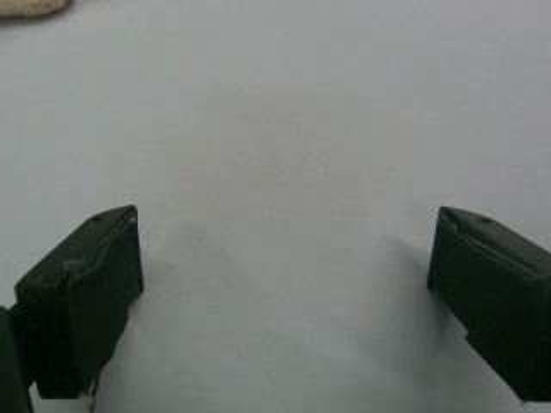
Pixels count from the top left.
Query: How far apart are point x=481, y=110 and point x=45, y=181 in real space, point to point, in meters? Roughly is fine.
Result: 0.18 m
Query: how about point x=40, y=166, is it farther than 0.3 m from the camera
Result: no
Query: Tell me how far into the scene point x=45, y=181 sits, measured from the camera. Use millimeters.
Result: 132 mm
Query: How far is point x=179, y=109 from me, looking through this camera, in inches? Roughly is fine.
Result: 6 in
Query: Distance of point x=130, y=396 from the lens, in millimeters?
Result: 106 mm
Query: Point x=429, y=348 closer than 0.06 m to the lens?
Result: no
